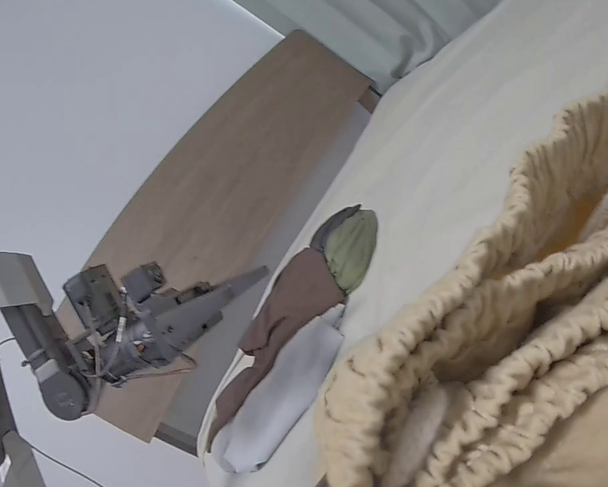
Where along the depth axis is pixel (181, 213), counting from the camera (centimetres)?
105.7 centimetres, roughly.
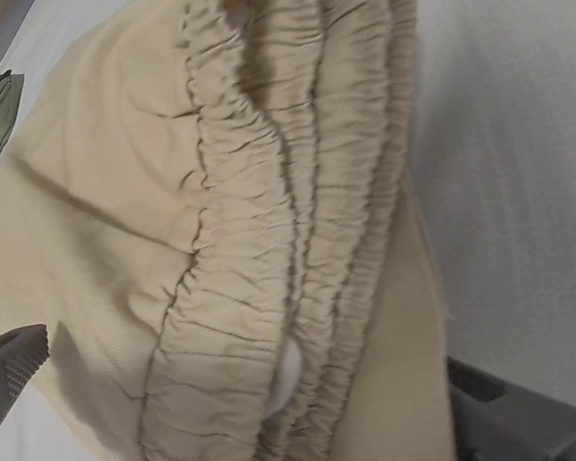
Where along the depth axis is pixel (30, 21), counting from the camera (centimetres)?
57.8 centimetres, roughly.
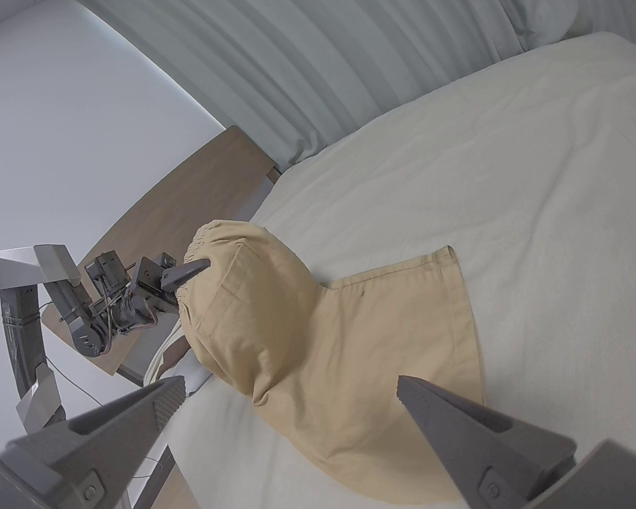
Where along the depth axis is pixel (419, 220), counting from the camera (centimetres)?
37.5 centimetres, roughly.
